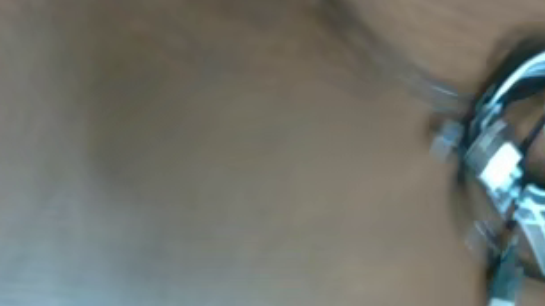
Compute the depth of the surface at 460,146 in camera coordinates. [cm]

30.9 centimeters

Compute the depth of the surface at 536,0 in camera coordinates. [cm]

33.9 centimeters

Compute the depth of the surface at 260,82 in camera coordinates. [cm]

29.2 centimeters

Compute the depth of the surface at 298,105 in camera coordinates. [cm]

29.6 centimeters

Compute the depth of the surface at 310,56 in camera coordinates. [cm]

30.0 centimeters

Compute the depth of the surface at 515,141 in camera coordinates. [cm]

32.6 centimeters

